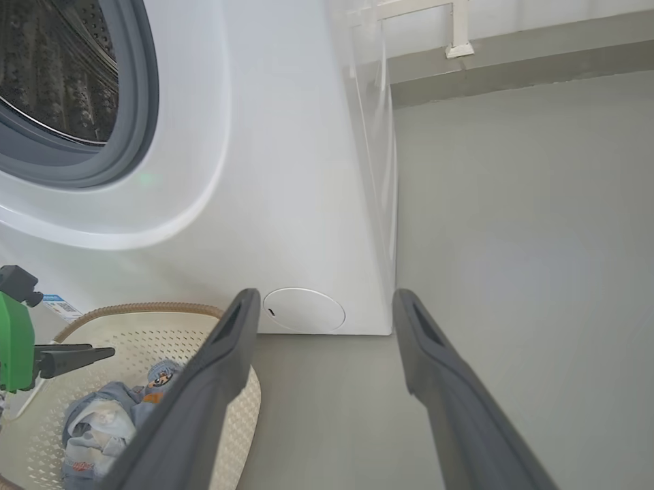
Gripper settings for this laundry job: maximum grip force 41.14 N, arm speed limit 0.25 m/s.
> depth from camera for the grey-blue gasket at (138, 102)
252 mm.
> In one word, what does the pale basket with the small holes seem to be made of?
Plastic
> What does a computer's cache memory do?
It keeps frequently used data close to the processor so that it can be accessed faster.
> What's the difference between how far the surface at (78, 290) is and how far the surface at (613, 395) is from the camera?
128 mm.
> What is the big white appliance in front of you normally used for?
Washing clothes
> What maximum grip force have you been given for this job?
The maximum grip force is 41.14 N.
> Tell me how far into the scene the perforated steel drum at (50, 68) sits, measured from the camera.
457 mm.
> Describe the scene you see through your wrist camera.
A white front-loading machine stands on a plain grey floor with its round opening at the upper left. Below it at the left is a pale perforated basket holding some blue and white fabric, next to a green and black gripper-like part. Two dark grey gripper fingers reach in from the bottom of the view.
